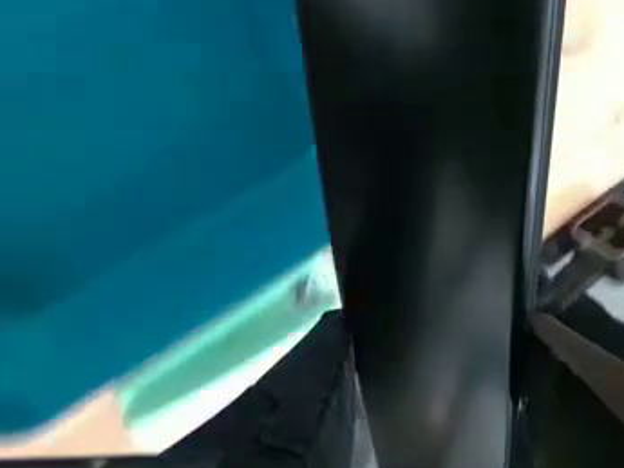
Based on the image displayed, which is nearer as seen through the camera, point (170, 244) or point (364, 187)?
point (364, 187)

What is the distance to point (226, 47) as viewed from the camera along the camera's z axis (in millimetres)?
260

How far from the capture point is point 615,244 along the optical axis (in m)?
0.353

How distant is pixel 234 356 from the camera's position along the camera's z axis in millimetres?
290

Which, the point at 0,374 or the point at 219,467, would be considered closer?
the point at 219,467

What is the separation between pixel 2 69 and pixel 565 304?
32.4cm

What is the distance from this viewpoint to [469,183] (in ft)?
0.266

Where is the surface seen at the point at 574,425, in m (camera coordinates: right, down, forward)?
(0.035, 0.026, 0.076)

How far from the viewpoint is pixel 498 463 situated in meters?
0.109

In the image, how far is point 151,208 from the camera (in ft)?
0.891

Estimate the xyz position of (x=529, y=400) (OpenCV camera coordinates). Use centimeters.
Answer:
(3.6, 2.7, 9.3)

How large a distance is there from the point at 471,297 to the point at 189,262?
192 millimetres

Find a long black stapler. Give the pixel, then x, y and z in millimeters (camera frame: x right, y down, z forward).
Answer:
(427,170), at (17, -9, 82)

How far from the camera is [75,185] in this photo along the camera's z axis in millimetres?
256

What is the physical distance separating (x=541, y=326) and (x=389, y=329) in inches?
1.01

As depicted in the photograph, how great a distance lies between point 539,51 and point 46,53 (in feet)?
0.710

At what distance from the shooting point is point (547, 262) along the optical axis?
378 millimetres

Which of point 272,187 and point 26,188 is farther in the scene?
point 272,187
